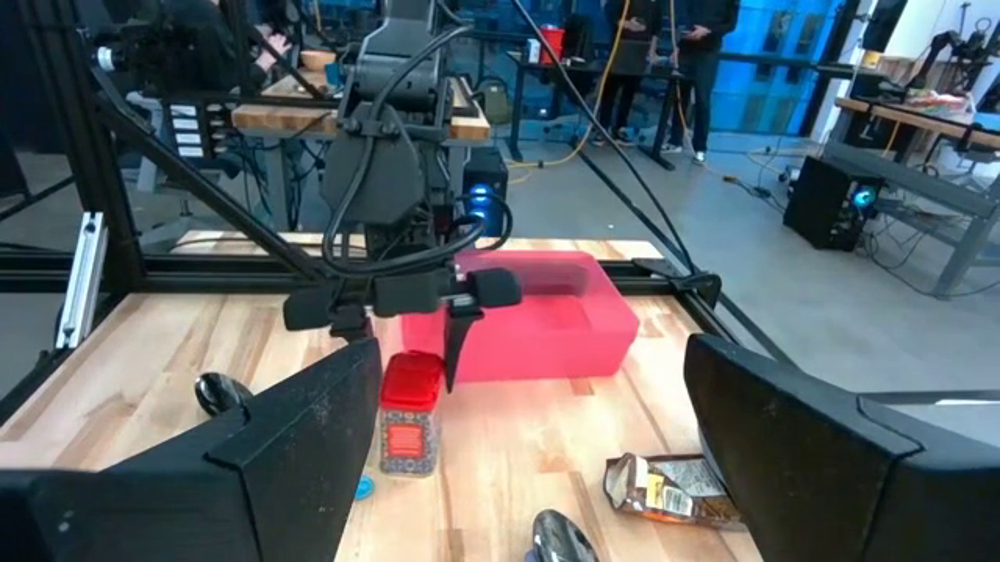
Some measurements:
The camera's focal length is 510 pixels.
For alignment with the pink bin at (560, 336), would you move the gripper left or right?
right

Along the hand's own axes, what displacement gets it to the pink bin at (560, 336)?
right by 5.3 centimetres, then down by 18.2 centimetres, then forward by 36.9 centimetres

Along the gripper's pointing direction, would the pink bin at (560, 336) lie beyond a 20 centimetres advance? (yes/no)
yes

